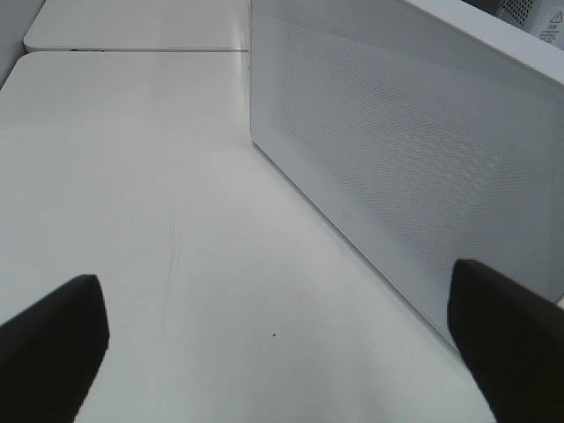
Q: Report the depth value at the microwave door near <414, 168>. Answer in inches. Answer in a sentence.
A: The microwave door near <414, 168> sits about 12.7 in away.
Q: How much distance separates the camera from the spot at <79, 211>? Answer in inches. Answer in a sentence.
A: It's about 18.1 in away.
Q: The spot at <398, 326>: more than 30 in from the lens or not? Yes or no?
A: no
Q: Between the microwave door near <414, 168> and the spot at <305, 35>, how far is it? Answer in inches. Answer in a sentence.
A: That's roughly 5.6 in.
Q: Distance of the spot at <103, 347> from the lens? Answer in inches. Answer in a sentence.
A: It's about 4.7 in away.
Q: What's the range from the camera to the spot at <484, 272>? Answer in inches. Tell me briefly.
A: 4.3 in, roughly.
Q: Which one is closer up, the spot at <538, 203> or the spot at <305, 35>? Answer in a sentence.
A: It's the spot at <538, 203>.
